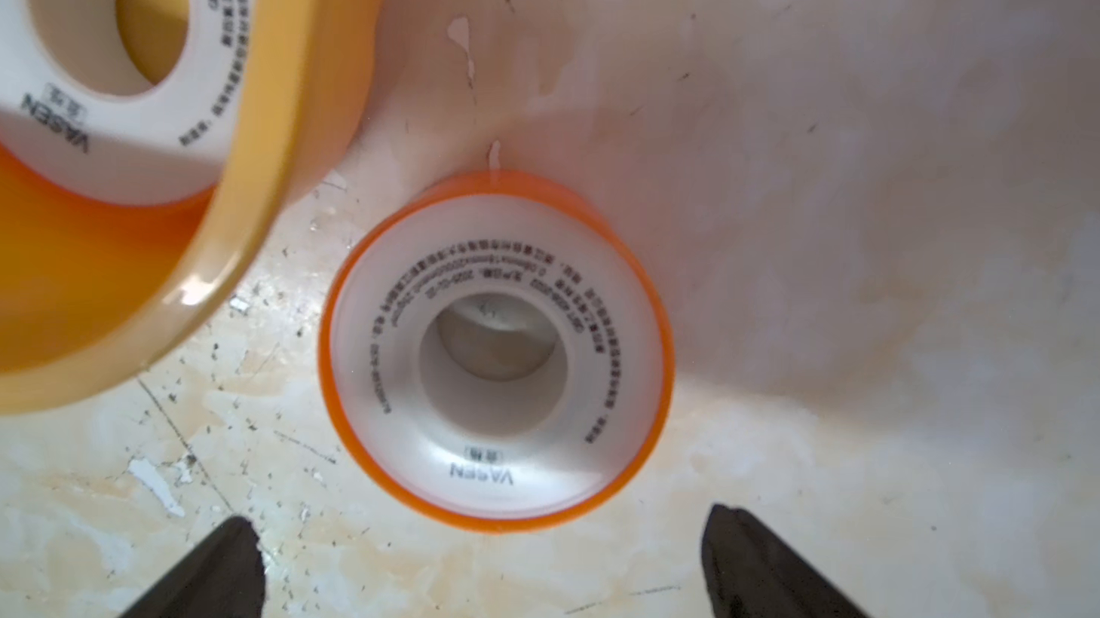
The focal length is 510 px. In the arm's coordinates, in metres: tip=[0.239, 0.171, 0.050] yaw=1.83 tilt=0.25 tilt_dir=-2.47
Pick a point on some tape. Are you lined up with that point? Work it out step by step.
Tape: at (499, 339)
Going straight down, the gripper lands at: (497, 491)
Error right in the picture ≈ -0.001 m
Error up in the picture ≈ 0.023 m
Picture right, in the arm's axes = (cos(yaw), sin(yaw)) = (cos(1.83), sin(1.83)) = (-0.256, 0.967)
Picture up, in the arm's axes = (-sin(yaw), cos(yaw)) = (-0.967, -0.256)
Move = error right · picture right + error up · picture up = -0.001 · (-0.256, 0.967) + 0.023 · (-0.967, -0.256) = (-0.022, -0.007) m
Target = tip + move = (0.239, 0.171) + (-0.022, -0.007) = (0.217, 0.164) m
Length of the move = √((-0.022)² + (-0.007)²) = 0.023 m
Lined up (within 0.02 m)? 0.023 ≥ 0.02, so no
